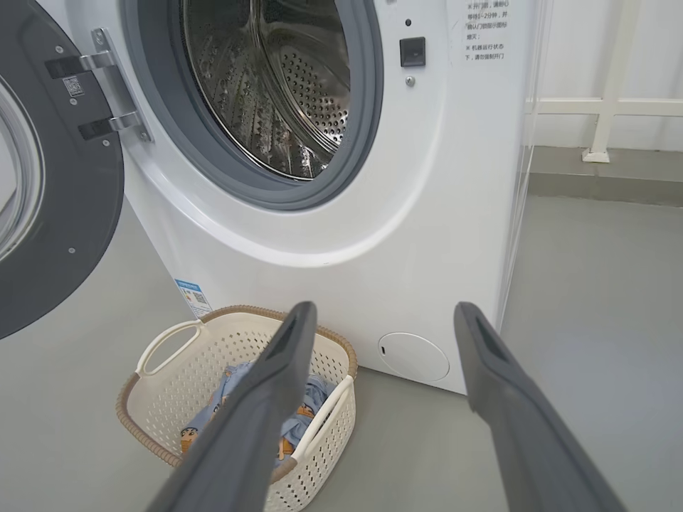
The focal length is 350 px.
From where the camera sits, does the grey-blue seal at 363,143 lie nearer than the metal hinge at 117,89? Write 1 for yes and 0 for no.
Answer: 1
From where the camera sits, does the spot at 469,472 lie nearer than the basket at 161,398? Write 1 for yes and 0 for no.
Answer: 1
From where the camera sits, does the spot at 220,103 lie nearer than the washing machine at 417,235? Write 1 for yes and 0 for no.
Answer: 0
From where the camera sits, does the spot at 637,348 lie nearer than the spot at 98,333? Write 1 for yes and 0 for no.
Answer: 1
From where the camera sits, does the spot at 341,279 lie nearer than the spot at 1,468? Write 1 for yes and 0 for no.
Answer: 1
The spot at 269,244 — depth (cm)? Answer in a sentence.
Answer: It's about 51 cm away.
